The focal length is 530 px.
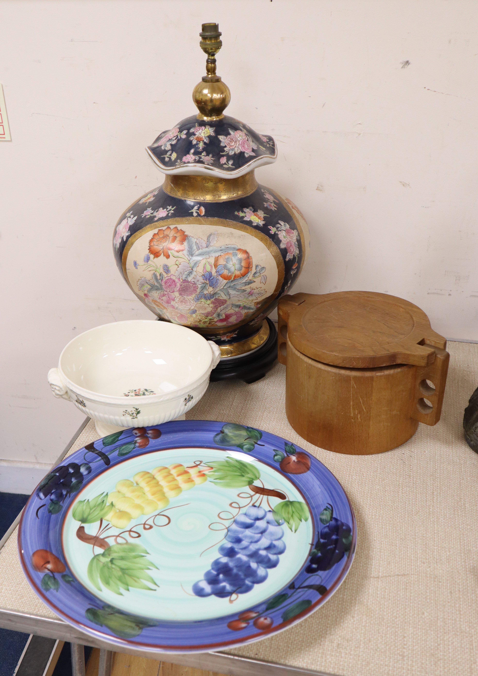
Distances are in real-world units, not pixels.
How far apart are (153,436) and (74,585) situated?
211 mm

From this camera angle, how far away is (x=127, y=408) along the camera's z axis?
0.61 m

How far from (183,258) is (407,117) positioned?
1.52 feet

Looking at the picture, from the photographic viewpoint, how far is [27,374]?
1.32m

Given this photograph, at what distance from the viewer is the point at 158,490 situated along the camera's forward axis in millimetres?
601

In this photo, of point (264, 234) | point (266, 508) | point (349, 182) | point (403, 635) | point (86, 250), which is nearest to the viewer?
point (403, 635)

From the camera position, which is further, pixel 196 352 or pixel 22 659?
pixel 22 659

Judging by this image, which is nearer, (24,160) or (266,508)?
(266,508)

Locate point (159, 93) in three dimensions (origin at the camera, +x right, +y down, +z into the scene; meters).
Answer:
(-0.14, -0.42, 0.92)

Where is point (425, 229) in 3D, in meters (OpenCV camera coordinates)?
(0.33, -0.19, 0.93)

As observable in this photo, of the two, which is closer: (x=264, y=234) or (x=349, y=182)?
(x=264, y=234)

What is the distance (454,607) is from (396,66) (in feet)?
2.47

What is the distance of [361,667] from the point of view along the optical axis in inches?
17.8

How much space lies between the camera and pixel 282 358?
782 millimetres

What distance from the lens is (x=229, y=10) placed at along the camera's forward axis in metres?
0.84

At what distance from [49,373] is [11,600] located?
257mm

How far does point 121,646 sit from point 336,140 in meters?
0.79

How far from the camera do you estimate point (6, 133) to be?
101 centimetres

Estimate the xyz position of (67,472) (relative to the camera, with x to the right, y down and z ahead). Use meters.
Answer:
(-0.20, 0.15, 0.61)

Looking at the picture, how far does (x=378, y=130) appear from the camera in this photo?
2.85 feet

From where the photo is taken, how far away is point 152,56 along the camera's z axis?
895 mm

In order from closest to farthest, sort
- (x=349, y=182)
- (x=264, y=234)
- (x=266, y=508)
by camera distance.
(x=266, y=508), (x=264, y=234), (x=349, y=182)

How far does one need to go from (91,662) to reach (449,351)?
3.16 ft
